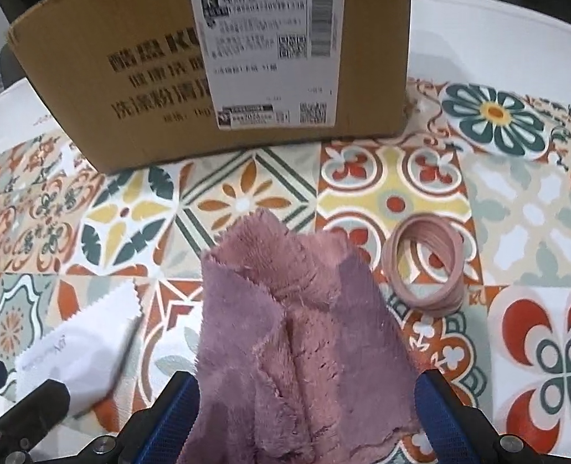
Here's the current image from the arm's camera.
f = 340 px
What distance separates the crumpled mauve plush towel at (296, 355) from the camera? Roughly 14.4 cm from the viewpoint.
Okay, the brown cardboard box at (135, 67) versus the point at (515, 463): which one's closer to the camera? The point at (515, 463) is closer to the camera.
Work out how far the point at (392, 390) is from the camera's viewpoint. Depth: 12.4 cm.
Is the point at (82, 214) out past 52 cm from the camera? Nope
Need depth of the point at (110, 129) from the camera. Roughly 20.5 cm from the viewpoint.
